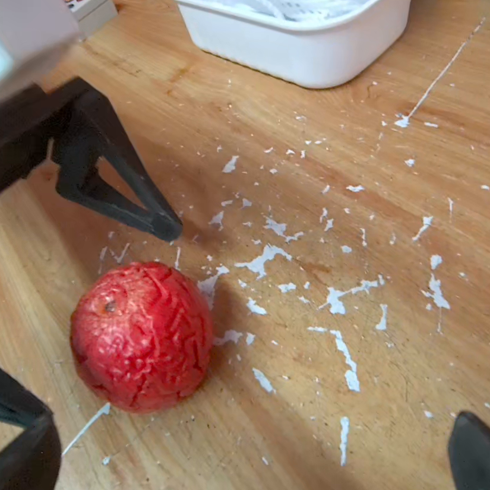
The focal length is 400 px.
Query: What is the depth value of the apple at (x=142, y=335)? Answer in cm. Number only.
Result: 17.2
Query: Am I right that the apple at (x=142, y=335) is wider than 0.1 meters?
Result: no
